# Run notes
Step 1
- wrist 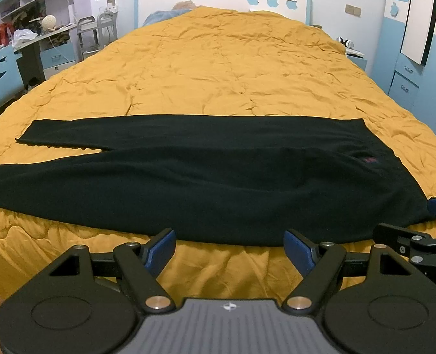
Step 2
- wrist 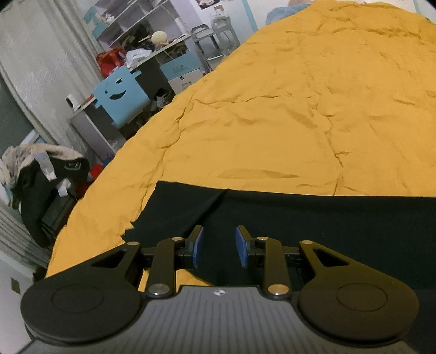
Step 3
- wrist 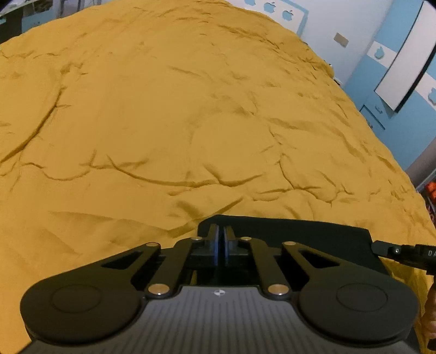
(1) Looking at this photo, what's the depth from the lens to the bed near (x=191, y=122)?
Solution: The z-distance from the camera to the bed near (x=191, y=122) is 268mm.
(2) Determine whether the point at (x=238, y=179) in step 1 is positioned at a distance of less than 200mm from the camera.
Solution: no
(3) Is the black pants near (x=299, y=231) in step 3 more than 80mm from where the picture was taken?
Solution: yes
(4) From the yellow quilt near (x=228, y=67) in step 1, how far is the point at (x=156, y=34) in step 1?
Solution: Measured in 3D, the distance from the yellow quilt near (x=228, y=67) in step 1 to the point at (x=156, y=34) in step 1 is 713mm.
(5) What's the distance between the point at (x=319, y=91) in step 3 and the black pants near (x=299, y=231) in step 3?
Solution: In the real scene, the point at (x=319, y=91) in step 3 and the black pants near (x=299, y=231) in step 3 are separated by 638mm, point to point.
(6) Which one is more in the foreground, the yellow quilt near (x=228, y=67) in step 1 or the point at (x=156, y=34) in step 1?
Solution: Checking the yellow quilt near (x=228, y=67) in step 1 against the point at (x=156, y=34) in step 1, the one with less depth is the yellow quilt near (x=228, y=67) in step 1.
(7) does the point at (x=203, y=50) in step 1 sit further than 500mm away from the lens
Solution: yes
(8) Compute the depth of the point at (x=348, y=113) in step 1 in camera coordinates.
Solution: The estimated depth of the point at (x=348, y=113) in step 1 from the camera is 599mm.
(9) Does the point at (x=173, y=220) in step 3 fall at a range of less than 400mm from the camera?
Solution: yes
